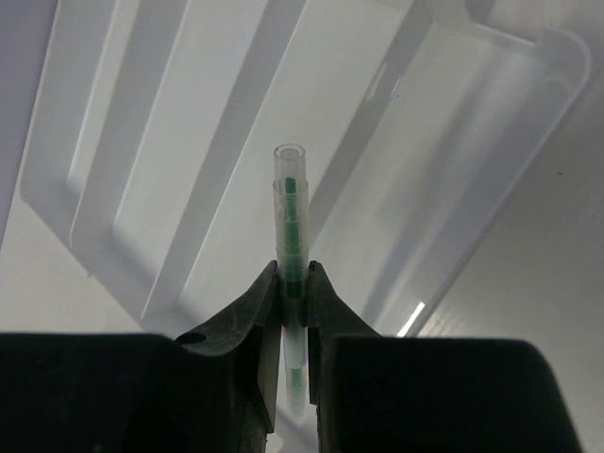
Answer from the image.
### closer to camera: the point at (478, 61) or the glossy white ribbed tray near (236, 132)?
The point at (478, 61).

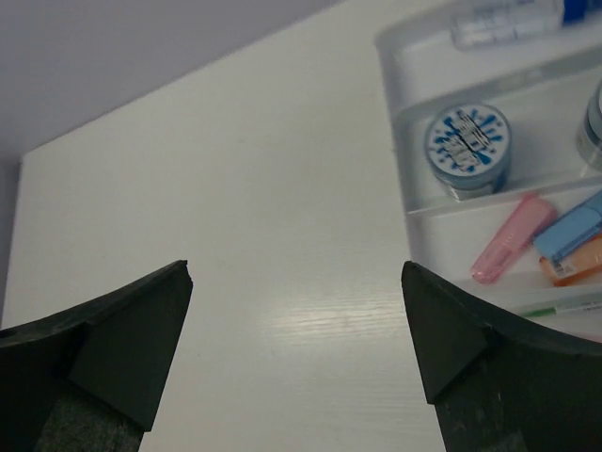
### closer to camera: the point at (315, 189) or the greenish pen near (565, 306)?
The greenish pen near (565, 306).

